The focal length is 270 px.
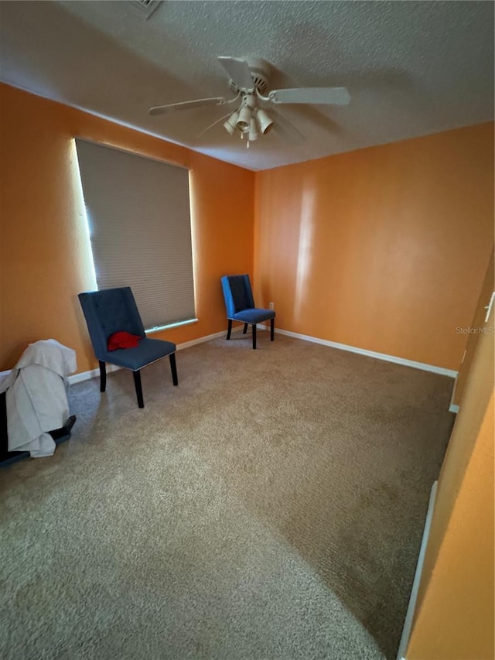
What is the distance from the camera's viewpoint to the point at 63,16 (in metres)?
1.37

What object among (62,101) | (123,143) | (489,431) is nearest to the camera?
(489,431)

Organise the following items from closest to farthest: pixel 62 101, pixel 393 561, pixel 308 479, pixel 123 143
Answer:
pixel 393 561 → pixel 308 479 → pixel 62 101 → pixel 123 143

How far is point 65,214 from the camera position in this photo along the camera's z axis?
2.42 meters

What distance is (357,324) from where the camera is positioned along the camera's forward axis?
3506mm

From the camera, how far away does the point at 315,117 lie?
7.54ft

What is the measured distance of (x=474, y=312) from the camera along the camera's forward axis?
8.86 ft

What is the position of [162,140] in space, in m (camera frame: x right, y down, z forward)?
(-0.92, -2.04, 2.92)

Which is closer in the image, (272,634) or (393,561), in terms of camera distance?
(272,634)

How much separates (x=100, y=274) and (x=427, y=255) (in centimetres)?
339

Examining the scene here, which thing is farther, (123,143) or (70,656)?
(123,143)

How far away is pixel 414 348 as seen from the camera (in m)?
3.13

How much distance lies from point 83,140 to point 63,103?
0.26m

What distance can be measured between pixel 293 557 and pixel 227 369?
77.8 inches

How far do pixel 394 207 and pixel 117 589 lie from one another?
3730 millimetres

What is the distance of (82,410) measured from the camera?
2.27 metres

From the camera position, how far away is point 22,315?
2307 millimetres

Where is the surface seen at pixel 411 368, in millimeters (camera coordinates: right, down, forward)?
(1897, 446, 3127)

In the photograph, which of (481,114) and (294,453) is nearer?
(294,453)

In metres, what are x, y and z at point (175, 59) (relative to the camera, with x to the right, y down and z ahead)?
(-0.45, -1.67, 1.67)

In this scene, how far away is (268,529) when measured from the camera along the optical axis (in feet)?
4.40

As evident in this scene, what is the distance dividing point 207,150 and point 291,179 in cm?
118

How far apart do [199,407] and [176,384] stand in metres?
0.46
